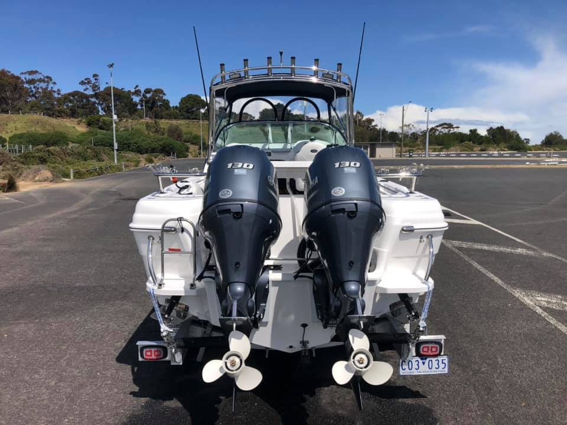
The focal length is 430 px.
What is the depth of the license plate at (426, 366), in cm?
317.0
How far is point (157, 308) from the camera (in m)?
2.944
